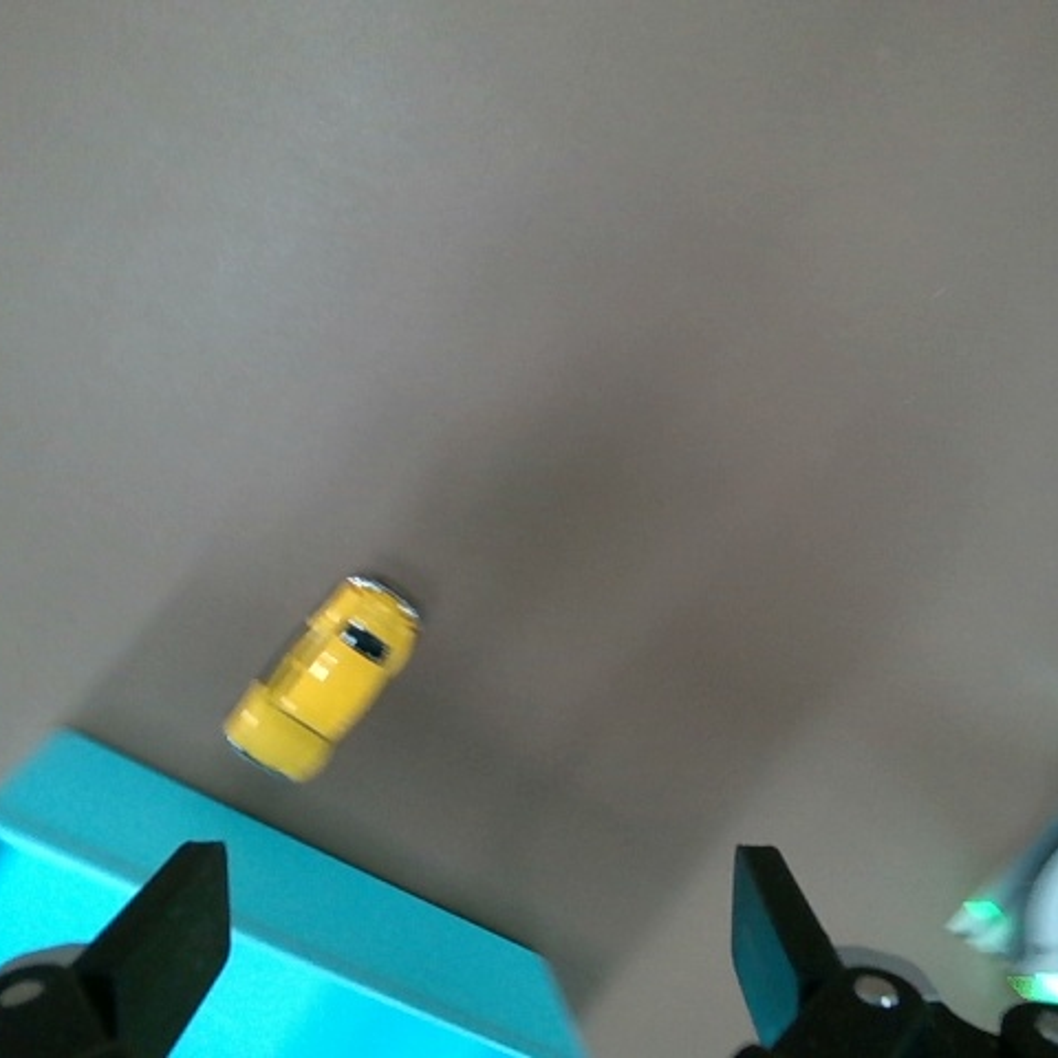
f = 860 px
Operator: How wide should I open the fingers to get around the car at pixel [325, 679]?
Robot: Somewhere near 5 cm.
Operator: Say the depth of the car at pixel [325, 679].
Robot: 38 cm from the camera.
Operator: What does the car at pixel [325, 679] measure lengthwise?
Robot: 10 cm end to end.
